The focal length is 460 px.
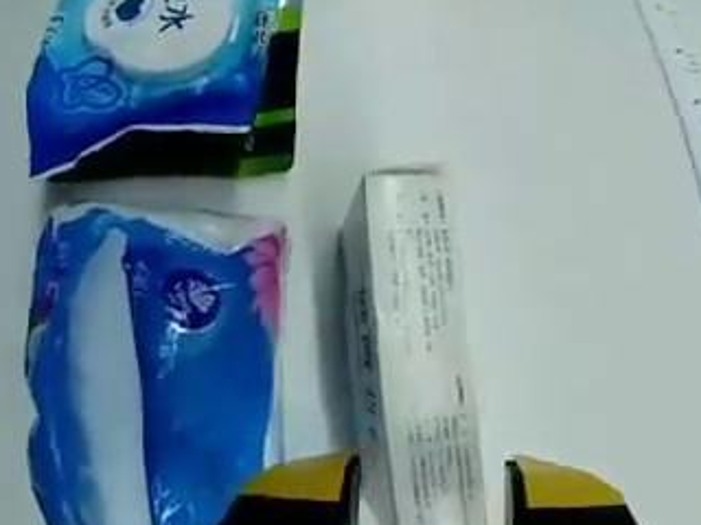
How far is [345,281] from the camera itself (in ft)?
0.620

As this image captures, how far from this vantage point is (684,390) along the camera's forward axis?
0.195 m

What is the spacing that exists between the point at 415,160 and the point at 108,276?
0.137 metres

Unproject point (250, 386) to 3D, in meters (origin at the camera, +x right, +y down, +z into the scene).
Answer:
(-0.029, 0.035, 0.126)

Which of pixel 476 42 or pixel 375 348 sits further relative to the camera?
pixel 476 42

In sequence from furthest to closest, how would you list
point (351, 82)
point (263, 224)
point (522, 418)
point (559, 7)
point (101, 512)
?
point (559, 7)
point (351, 82)
point (522, 418)
point (263, 224)
point (101, 512)

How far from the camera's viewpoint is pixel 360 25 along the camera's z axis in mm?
213

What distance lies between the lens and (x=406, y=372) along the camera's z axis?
124 millimetres

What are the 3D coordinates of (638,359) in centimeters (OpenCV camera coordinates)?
(14.1, 5.1, 19.5)

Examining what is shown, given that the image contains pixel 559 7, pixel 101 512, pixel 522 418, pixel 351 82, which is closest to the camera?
pixel 101 512

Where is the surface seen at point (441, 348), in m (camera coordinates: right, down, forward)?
(0.025, 0.024, 0.126)

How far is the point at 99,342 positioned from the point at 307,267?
92 mm

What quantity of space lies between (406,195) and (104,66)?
0.441 feet

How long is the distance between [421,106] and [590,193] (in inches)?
3.78

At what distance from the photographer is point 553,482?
0.287 feet

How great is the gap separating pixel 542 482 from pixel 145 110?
0.169 metres

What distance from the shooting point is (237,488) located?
11.6 centimetres

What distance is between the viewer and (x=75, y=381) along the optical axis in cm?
11.5

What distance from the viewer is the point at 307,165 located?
0.197 meters

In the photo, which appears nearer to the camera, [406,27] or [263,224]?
[263,224]

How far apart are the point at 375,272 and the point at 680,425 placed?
19.8 cm

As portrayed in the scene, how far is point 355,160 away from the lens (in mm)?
199
